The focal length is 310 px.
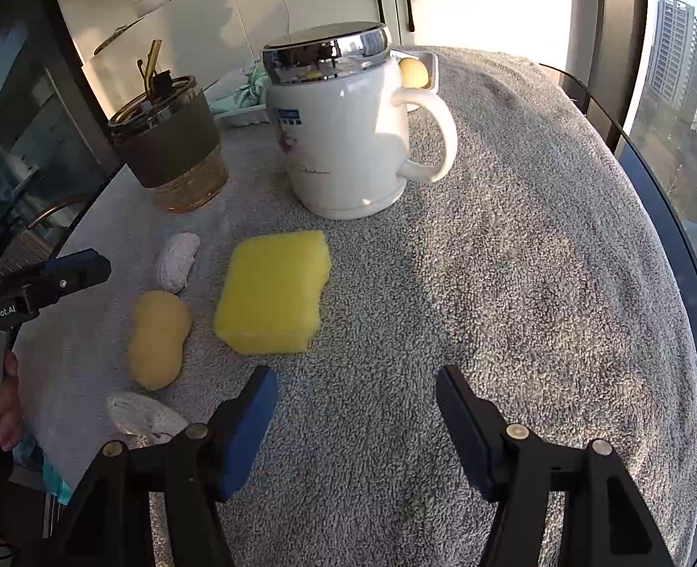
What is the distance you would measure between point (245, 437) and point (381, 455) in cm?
7.1

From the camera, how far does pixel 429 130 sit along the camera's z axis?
267 mm

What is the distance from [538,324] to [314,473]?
138 millimetres

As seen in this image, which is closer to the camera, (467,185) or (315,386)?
(315,386)

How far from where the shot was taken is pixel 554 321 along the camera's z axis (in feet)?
0.466

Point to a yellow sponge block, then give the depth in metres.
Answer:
[274, 292], 0.156 metres

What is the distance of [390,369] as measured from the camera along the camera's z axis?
147 millimetres

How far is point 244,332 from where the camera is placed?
144 mm

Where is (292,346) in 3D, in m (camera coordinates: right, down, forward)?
(-0.029, 0.032, 0.154)

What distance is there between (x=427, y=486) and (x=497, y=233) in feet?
0.502

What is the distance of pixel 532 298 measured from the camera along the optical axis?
0.155 metres

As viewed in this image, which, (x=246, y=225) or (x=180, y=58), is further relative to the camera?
(x=180, y=58)

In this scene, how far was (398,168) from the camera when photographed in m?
0.190

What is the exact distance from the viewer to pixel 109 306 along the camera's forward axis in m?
0.210

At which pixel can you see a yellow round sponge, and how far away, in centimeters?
[413, 72], 27.1 centimeters

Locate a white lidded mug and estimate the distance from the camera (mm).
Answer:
[350, 132], 157 mm

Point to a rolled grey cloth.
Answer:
[178,261]

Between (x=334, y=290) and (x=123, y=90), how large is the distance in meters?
1.213

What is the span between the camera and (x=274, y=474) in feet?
0.416

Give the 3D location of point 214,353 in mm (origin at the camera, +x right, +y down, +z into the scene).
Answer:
(-80, 41, 170)

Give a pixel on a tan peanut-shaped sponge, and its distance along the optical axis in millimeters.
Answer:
[158, 340], 149 millimeters

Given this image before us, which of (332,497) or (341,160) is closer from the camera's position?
(332,497)
